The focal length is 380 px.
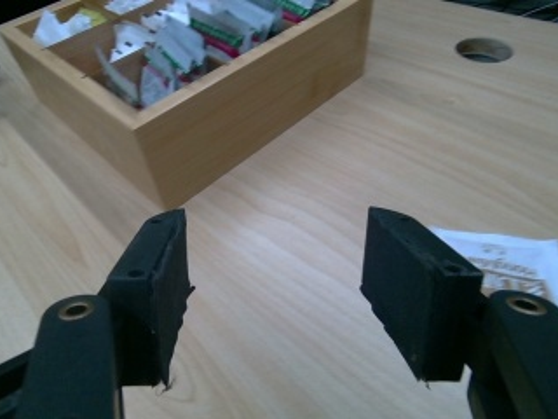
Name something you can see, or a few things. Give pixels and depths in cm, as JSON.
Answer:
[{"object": "sachet", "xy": [517, 262], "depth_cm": 22.9}]

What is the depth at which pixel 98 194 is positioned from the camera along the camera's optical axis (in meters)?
0.275

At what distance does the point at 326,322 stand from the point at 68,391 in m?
0.174

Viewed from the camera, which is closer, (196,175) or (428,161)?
(196,175)

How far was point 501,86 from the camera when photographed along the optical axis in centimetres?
34.2

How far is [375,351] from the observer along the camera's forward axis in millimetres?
198

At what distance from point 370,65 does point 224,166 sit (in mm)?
193

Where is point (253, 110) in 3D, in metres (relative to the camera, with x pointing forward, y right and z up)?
(0.272, -0.019, 0.071)

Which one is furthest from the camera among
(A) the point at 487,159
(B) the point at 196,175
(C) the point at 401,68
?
(C) the point at 401,68

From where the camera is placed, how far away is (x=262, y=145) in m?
0.300

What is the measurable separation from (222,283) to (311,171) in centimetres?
10.8

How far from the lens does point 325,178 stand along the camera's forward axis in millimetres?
277

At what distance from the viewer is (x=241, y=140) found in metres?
0.278

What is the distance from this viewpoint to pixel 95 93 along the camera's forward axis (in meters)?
0.231

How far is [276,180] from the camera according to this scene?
0.912 feet

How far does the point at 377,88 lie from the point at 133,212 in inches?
9.35

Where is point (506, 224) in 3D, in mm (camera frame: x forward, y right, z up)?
(246, 140, -9)

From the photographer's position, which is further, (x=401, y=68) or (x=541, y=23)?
(x=541, y=23)
